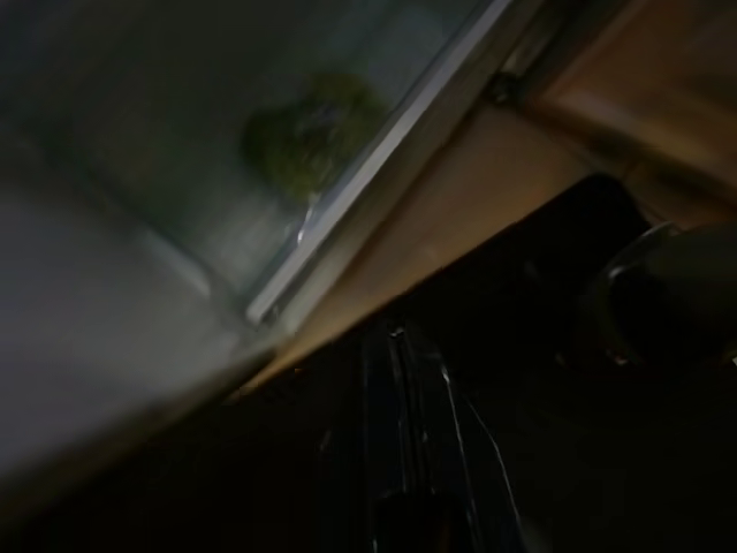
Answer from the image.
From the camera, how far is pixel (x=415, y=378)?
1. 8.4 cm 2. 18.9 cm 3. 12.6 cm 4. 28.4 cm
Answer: 1
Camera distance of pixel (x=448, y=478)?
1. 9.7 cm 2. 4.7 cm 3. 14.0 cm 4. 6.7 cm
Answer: 4
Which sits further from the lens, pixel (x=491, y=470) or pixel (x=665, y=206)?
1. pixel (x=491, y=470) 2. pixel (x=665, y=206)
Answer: 2
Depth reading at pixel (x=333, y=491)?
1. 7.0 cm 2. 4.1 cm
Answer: 1
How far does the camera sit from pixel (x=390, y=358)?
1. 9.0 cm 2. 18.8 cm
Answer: 1
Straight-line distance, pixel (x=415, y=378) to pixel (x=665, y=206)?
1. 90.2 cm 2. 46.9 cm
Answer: 1
